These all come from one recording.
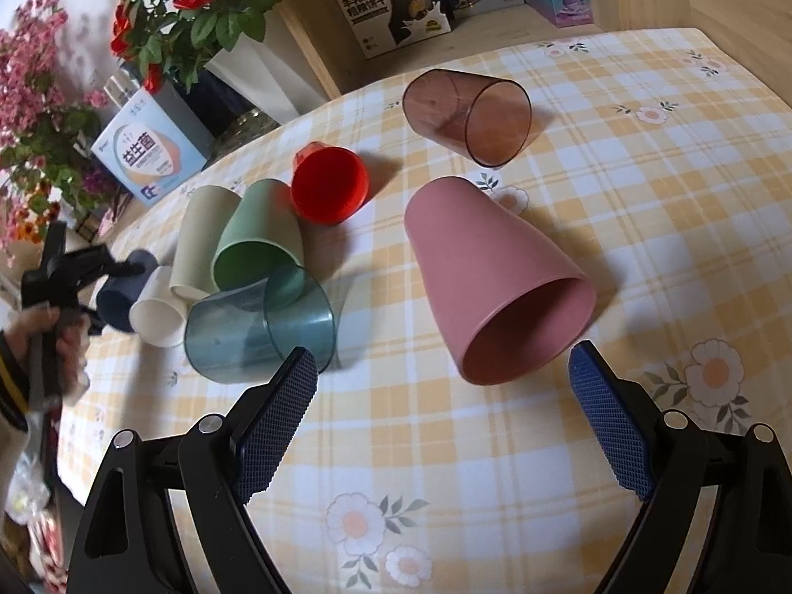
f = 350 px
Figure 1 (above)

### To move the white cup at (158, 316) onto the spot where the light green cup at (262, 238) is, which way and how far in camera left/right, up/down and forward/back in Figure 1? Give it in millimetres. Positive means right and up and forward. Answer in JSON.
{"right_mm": 160, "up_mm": 71, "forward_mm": -48}

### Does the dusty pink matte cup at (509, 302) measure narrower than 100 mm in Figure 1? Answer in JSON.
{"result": true}

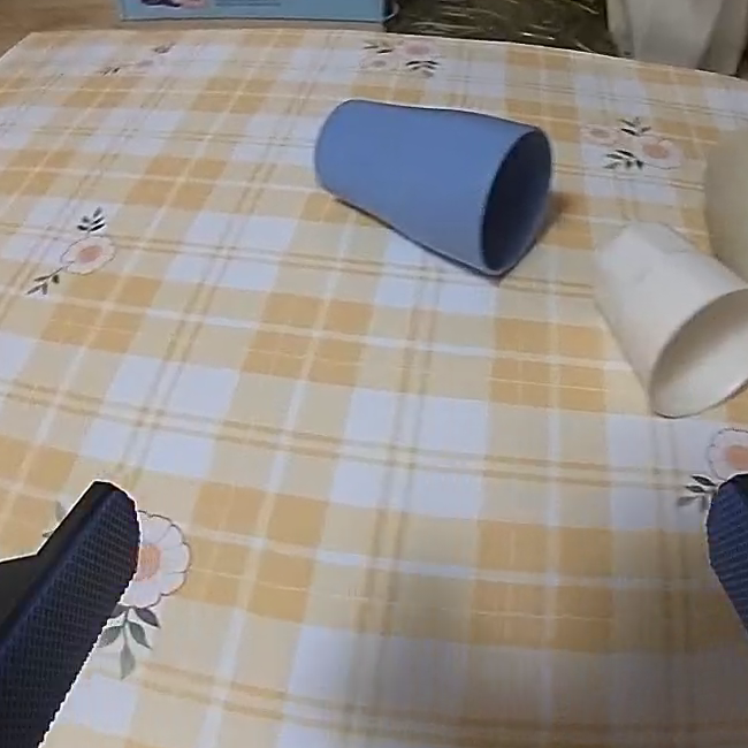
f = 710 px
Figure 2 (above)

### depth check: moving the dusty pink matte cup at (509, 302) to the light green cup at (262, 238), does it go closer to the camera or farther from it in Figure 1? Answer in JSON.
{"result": "farther"}

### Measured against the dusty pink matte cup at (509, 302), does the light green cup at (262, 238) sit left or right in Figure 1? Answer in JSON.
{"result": "left"}

